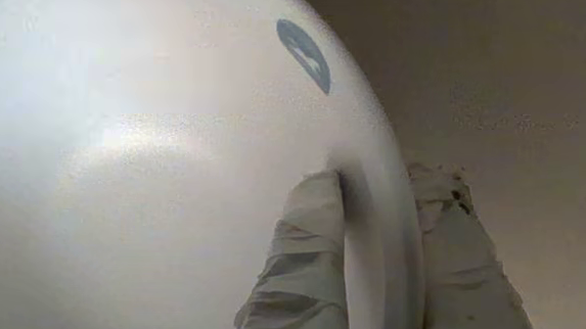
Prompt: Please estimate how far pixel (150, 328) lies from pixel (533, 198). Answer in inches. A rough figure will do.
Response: about 4 inches

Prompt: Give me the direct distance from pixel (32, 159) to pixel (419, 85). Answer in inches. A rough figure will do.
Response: about 4 inches

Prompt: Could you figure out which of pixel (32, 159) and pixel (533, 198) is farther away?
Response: pixel (32, 159)

